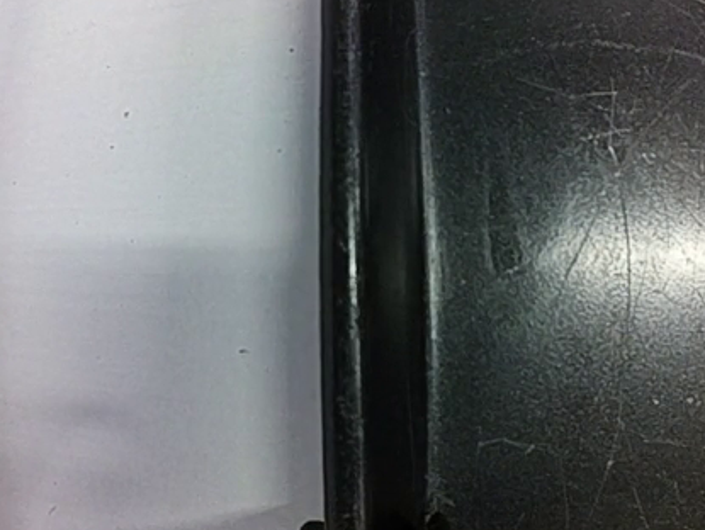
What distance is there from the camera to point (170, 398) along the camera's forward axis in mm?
109

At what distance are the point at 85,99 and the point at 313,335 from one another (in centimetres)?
7.3

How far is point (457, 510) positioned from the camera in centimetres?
9.5

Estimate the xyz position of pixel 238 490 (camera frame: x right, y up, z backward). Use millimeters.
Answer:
(-22, -44, -106)

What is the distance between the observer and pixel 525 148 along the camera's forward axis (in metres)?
0.10

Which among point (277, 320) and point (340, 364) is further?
point (277, 320)

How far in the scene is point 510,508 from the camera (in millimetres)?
94

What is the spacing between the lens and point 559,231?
96mm

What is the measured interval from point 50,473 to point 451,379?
0.09 meters

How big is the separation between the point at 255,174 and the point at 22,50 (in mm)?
73

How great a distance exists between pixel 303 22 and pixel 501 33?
0.131ft

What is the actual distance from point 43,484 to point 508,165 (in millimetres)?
119

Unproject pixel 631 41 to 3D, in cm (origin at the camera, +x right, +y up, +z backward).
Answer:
(5.3, 4.2, -9.6)

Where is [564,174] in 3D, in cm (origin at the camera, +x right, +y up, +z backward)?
(3.8, 1.6, -9.7)

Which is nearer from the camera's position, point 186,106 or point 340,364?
point 340,364

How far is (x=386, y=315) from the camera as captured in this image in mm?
90

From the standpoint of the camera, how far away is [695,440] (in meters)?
0.09

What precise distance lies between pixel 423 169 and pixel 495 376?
0.04 metres

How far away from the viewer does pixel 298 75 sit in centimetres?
11.0

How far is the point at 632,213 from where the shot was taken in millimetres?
94
